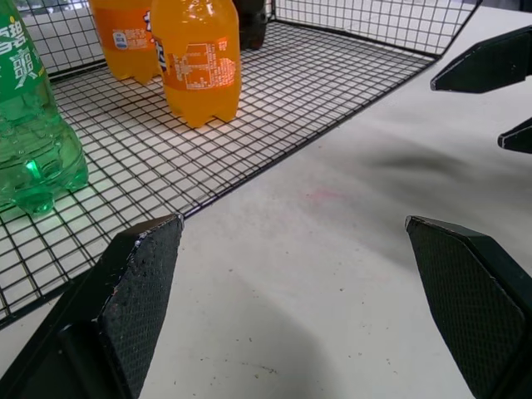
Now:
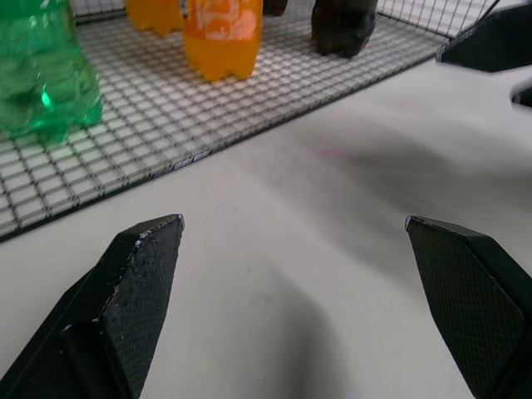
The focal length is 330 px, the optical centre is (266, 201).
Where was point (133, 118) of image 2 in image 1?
[120, 177]
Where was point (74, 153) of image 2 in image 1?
[62, 223]
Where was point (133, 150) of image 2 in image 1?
[122, 213]
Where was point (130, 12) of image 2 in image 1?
[110, 64]
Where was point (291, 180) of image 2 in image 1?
[285, 230]
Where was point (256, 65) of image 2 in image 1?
[240, 105]
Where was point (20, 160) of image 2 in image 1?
[8, 237]
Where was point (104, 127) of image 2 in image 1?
[91, 191]
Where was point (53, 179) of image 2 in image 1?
[43, 255]
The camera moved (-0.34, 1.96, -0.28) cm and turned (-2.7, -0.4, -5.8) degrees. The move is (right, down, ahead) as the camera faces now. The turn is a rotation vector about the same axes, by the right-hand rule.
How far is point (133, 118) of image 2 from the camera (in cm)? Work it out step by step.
In image 1: (120, 177)
Lens distortion: small
Without the rotation = (120, 177) rotated by (2.7, 0.4, 5.8) degrees = (126, 147)
Disparity in y = 147 - 118 = 29 px
Pixels from centre = 147 - 201 = -54 px
Depth = (focal length * move down - pixels from centre * move ahead) / disparity = (330 * 1.96 - (-54) * (-0.28)) / 29 = (646.8 - 15.12) / 29 = 631.68 / 29 = 21.8 cm
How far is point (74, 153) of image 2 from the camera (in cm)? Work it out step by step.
In image 1: (62, 223)
Lens distortion: small
Without the rotation = (62, 223) rotated by (2.7, 0.4, 5.8) degrees = (65, 187)
Disparity in y = 187 - 153 = 34 px
Pixels from centre = 187 - 201 = -14 px
Depth = (focal length * move down - pixels from centre * move ahead) / disparity = (330 * 1.96 - (-14) * (-0.28)) / 34 = (646.8 - 3.92) / 34 = 642.88 / 34 = 18.9 cm
